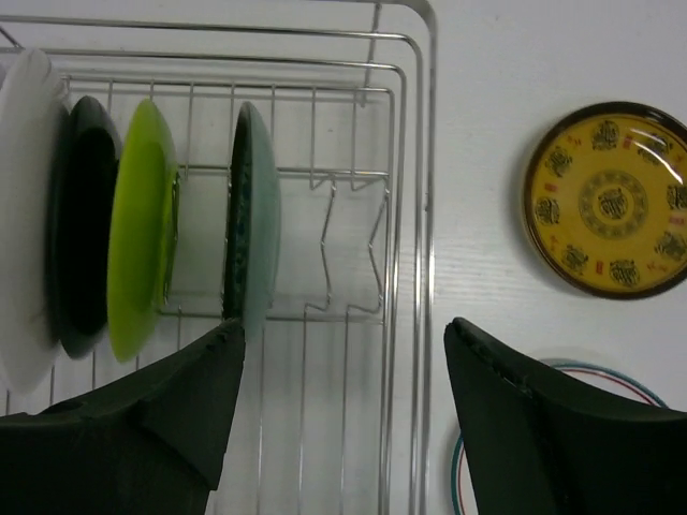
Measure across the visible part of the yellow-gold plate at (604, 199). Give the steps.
Physical span ≈ 14.7 cm
Opposite edges: (605, 103), (605, 296)
Apparent span = 296 - 103 = 193 px
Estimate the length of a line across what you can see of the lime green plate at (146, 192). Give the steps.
Physical span ≈ 13.3 cm
Opposite edges: (133, 356), (153, 102)
Apparent span = sqrt((153 - 133)^2 + (356 - 102)^2) = 255 px
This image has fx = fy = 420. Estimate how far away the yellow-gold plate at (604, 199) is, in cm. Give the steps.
Depth = focal length * physical span / apparent span = 420 * 14.7 / 193 = 32.0 cm
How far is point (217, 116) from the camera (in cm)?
32.5
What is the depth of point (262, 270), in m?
0.200
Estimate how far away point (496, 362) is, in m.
0.100
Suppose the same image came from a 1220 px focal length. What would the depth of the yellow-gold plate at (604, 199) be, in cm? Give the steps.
Depth = focal length * physical span / apparent span = 1220 * 14.7 / 193 = 92.9 cm
